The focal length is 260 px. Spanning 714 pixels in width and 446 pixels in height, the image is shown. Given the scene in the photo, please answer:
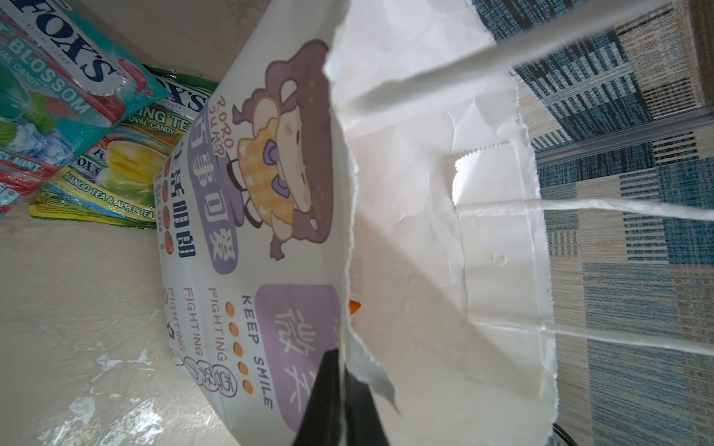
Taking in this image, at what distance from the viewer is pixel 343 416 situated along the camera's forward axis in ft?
0.221

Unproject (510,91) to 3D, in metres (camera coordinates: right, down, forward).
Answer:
(0.099, -0.080, 0.172)

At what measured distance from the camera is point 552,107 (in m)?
0.660

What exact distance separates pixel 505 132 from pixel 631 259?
738 millimetres

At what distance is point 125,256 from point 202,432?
0.183 metres

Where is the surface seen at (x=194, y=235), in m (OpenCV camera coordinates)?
(-0.101, 0.007, 0.153)

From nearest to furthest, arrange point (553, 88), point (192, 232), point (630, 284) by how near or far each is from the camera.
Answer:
point (192, 232), point (553, 88), point (630, 284)

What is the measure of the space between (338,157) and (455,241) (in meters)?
0.168

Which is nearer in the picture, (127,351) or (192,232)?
(192,232)

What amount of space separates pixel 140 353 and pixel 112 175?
0.155m

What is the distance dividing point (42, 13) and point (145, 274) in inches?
8.39

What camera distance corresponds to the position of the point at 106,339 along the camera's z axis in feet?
0.713

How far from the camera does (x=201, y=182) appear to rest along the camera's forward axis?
0.460ft

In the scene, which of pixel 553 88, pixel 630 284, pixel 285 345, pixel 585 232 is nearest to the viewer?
pixel 285 345

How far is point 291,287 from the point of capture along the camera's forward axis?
0.102 meters

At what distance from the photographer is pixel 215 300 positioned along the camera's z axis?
0.145m

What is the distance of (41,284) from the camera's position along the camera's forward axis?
195 mm

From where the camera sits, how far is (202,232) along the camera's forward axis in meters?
0.146

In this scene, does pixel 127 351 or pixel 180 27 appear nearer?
pixel 127 351

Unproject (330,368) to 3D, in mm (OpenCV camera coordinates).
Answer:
(-8, 40, 76)

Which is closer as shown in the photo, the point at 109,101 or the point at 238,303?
the point at 238,303

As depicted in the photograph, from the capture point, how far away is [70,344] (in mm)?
203

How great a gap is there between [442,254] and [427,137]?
89 mm
